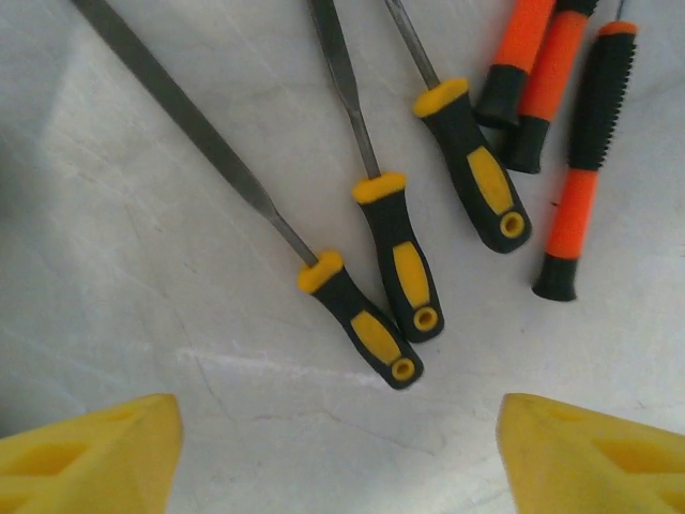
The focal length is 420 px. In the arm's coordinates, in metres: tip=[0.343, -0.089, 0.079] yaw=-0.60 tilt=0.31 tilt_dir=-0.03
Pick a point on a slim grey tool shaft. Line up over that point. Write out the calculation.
Slim grey tool shaft: at (108, 24)
Going straight down, the gripper lands at: (294, 313)
Error right in the image ~ -0.046 m
Error up in the image ~ 0.088 m
Image right, in the arm's axes = (cos(yaw), sin(yaw)) = (cos(-0.60), sin(-0.60)) = (0.825, -0.565)
Image up, in the arm's axes = (-sin(yaw), cos(yaw)) = (0.565, 0.825)
Move = error right * image right + error up * image up = -0.046 * (0.825, -0.565) + 0.088 * (0.565, 0.825) = (0.012, 0.099) m
Target = tip + move = (0.343, -0.089) + (0.012, 0.099) = (0.355, 0.010) m
Distance to move = sqrt(0.012**2 + 0.099**2) = 0.100 m
Lined up before the move (within 0.02 m)? 0.100 >= 0.02, so no
